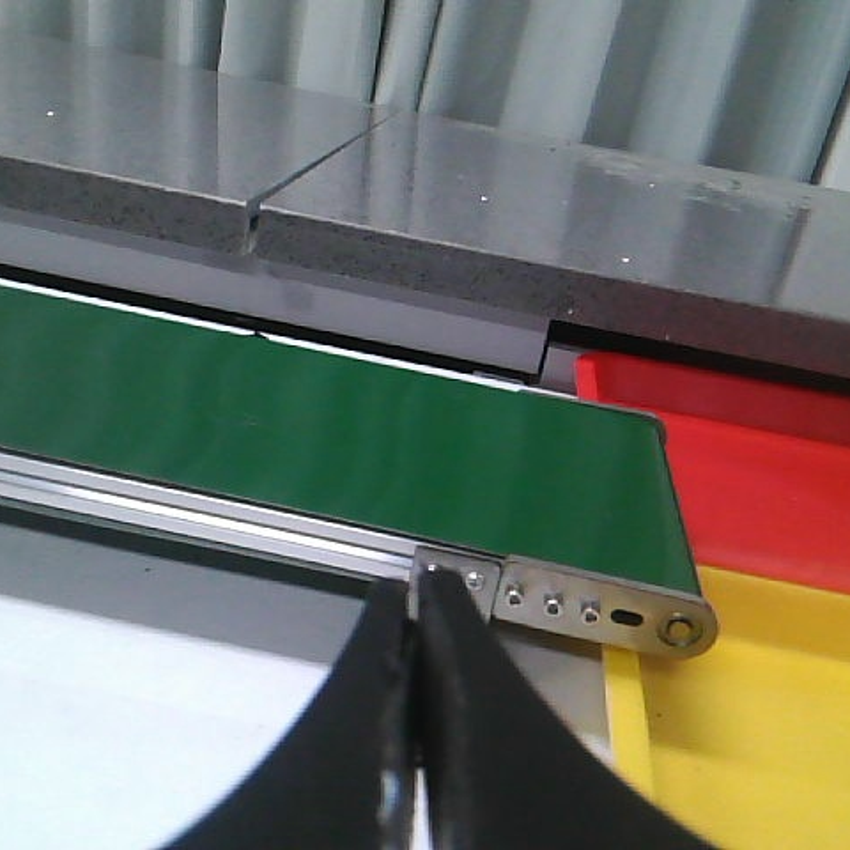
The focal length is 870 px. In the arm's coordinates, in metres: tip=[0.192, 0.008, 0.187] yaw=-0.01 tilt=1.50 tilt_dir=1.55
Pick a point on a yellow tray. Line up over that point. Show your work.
Yellow tray: at (804, 710)
Going straight down, the gripper lands: below the picture
Gap right in the picture ≈ 0.188 m
Gap up in the picture ≈ 0.195 m
Picture right, in the arm's axes = (cos(yaw), sin(yaw)) = (cos(-0.01), sin(-0.01)) = (1.000, -0.010)
Picture up, in the arm's axes = (-sin(yaw), cos(yaw)) = (0.010, 1.000)
Move = gap right × picture right + gap up × picture up = 0.188 × (1.000, -0.010) + 0.195 × (0.010, 1.000) = (0.190, 0.193) m
New position = tip + move = (0.192, 0.008) + (0.190, 0.193) = (0.382, 0.201) m
Length of the move = √(0.190² + 0.193²) = 0.271 m
Lined up before the move (within 0.02 m)? 0.271 ≥ 0.02, so no
